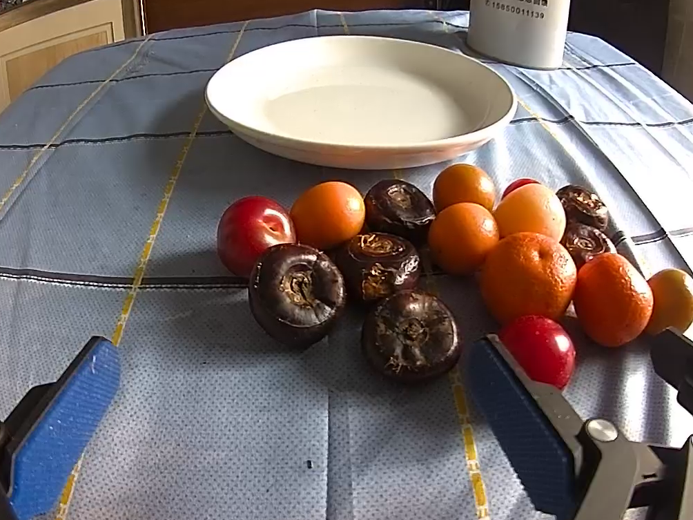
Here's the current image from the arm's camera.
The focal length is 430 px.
Q1. Given a 91 millimetres finger opening, is the dark purple fruit near column 297, row 290 too wide? Reply YES or NO.
A1. NO

Q2. quick depth q: does the white plate near column 358, row 103 need to go farther from the cam or closer to the cam to get to the red fruit near column 255, row 224?
A2. closer

Q3. With respect to the red fruit near column 255, row 224, does the white plate near column 358, row 103 appear down or up in the frame?
A3. up

Q4. Against the white plate near column 358, row 103 as a reference, what is the depth of the dark purple fruit near column 297, row 290 relative to the camera? Answer farther or closer.
A4. closer

